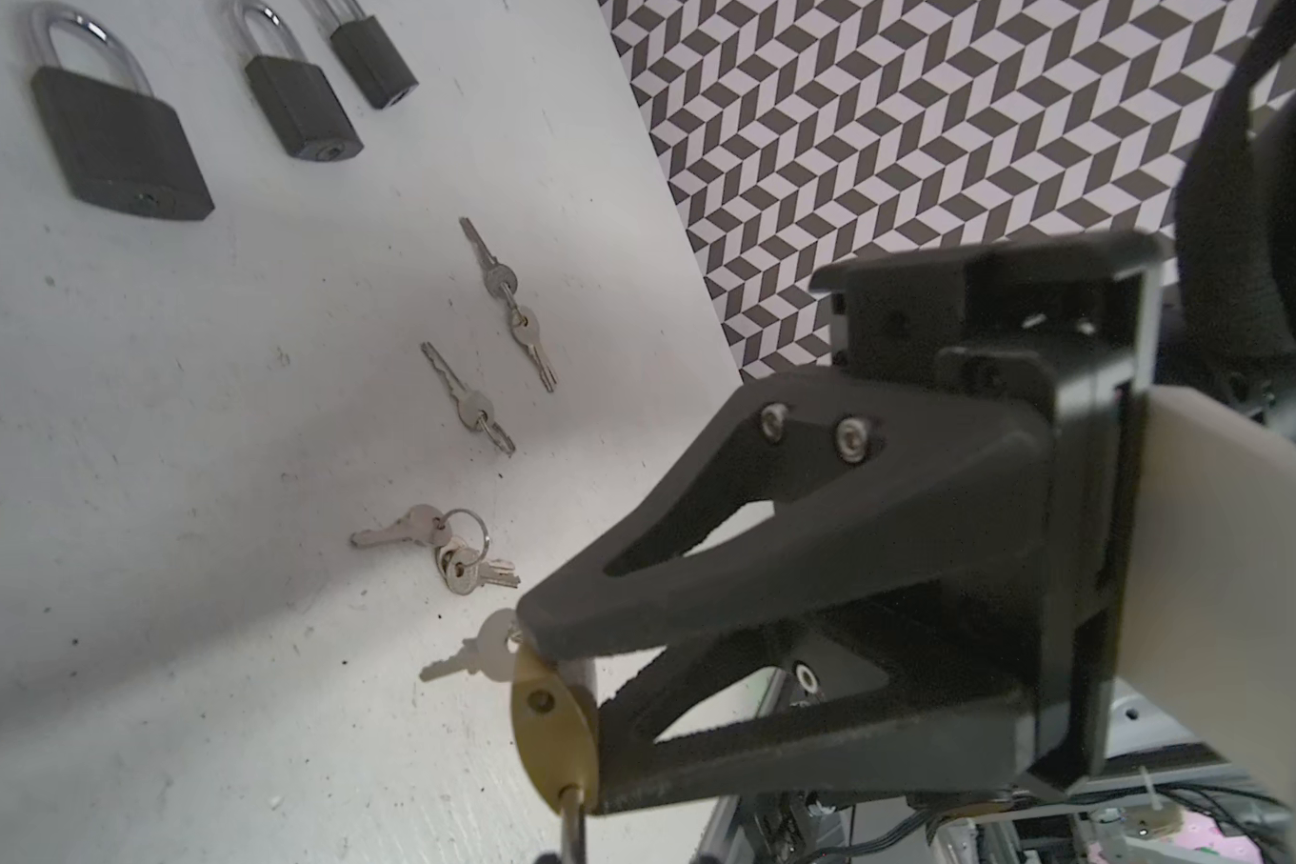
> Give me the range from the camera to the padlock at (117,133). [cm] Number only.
17
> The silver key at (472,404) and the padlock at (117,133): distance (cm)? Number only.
13
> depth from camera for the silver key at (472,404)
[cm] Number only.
27
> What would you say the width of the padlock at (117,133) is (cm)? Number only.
3
